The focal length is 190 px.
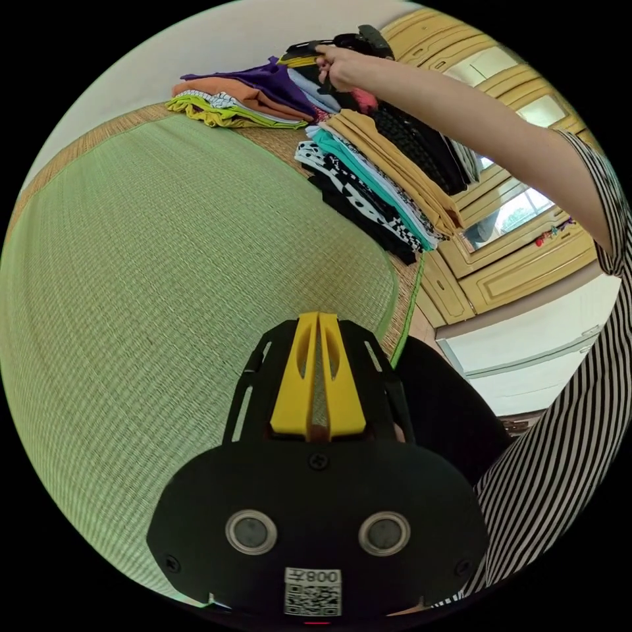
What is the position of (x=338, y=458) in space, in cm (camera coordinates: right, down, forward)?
(0.6, 4.2, 4.7)

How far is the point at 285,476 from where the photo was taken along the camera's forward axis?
0.140 feet

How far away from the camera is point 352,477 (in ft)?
0.138

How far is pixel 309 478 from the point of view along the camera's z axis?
0.139ft

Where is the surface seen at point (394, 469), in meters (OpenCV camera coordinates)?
(0.023, 0.045, 0.043)

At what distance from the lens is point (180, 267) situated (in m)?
0.112

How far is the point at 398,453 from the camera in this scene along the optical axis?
4.7cm

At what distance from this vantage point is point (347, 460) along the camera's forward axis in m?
0.047

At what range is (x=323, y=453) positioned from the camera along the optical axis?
49 millimetres

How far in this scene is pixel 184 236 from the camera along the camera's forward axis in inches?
4.51

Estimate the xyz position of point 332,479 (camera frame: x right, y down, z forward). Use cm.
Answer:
(0.4, 4.6, 4.2)

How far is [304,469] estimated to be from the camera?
0.146 feet
